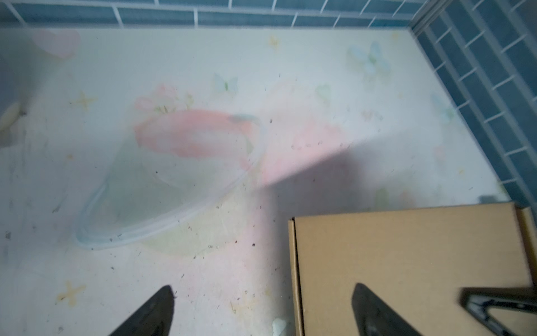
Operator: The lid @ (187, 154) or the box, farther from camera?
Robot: The lid is the farther one.
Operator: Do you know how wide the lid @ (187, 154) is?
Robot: roughly 14.3 centimetres
